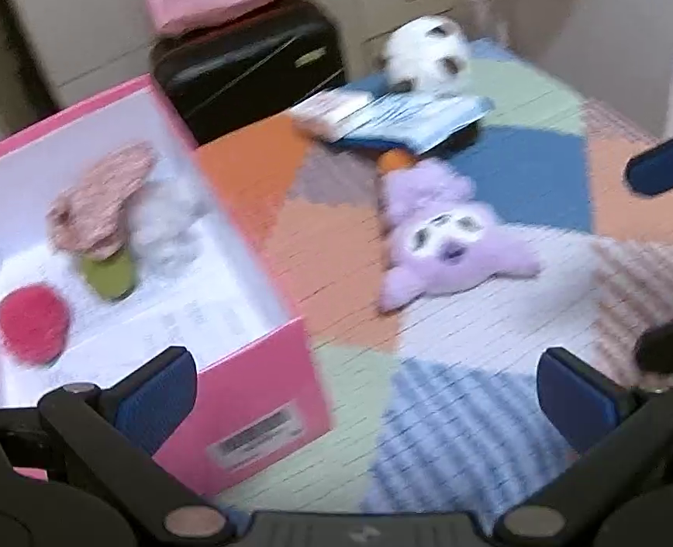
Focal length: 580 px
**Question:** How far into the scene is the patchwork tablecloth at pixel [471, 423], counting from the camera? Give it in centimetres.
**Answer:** The distance between the lens and the patchwork tablecloth at pixel [471, 423] is 31.1 centimetres.

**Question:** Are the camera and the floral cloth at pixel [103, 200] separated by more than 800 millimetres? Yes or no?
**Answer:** No

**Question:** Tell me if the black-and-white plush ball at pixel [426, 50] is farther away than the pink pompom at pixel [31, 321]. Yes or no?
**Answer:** Yes

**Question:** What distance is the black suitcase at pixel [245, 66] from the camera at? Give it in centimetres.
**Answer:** Looking through the camera, the black suitcase at pixel [245, 66] is about 95.4 centimetres away.

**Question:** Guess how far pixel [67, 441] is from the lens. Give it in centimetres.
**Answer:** In camera coordinates, pixel [67, 441] has a depth of 7.8 centimetres.

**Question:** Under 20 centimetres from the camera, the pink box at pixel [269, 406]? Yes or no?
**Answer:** No

